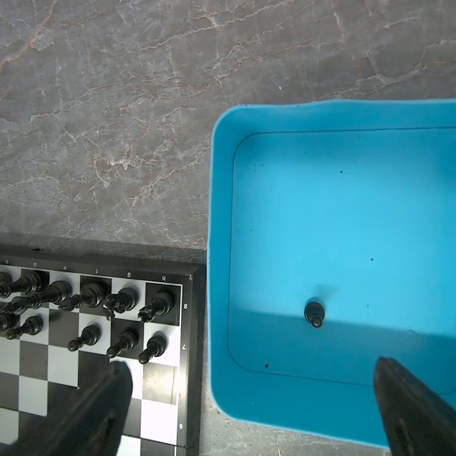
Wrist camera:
If I nudge the black pawn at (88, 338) horizontally to decrease its separation from the gripper, does it move right or left?
Right

To measure how far the black pawn is from the gripper, holding the tape's zero end at the gripper, which way would the tape run as seen from the camera, left or right?
Left

For someone being photographed and looking back at this camera, is the board at (2, 380) on their left or right?
Right

